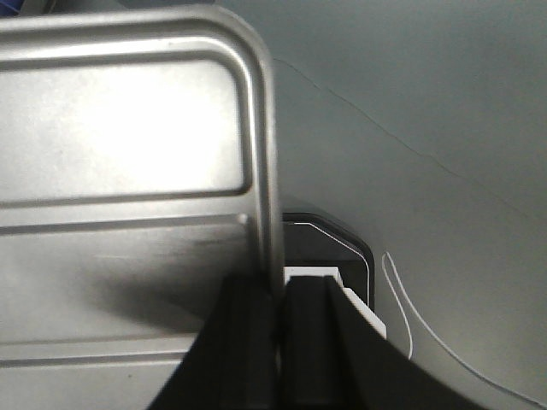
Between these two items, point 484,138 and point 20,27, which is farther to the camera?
point 484,138

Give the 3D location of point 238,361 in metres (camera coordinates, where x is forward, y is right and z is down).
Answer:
(0.077, -0.006, 0.031)

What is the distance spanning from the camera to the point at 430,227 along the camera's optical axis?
2.935 ft

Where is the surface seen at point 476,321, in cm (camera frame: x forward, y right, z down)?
(106.2, 51.2, 33.0)

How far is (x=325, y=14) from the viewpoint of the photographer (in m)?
1.117

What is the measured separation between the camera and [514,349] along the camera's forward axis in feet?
4.175

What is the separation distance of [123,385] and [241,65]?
105 millimetres

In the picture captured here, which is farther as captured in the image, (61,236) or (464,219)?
(464,219)

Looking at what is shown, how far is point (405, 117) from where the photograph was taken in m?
0.898

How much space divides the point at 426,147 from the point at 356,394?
34.70 inches

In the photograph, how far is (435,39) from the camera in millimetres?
1018

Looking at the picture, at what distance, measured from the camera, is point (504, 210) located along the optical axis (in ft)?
3.015

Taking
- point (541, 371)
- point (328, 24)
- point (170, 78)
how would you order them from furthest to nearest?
point (328, 24), point (541, 371), point (170, 78)

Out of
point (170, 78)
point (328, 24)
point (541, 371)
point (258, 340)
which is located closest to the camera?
point (258, 340)

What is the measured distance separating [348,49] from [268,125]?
1125 mm

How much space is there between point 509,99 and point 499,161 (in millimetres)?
140

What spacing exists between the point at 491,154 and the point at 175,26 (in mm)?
959

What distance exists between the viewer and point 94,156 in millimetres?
112

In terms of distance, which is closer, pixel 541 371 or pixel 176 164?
pixel 176 164

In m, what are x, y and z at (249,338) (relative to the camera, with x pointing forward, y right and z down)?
(0.084, -0.005, 0.030)

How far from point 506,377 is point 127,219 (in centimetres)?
148.9

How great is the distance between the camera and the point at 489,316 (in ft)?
3.938

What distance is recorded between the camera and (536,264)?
37.55 inches
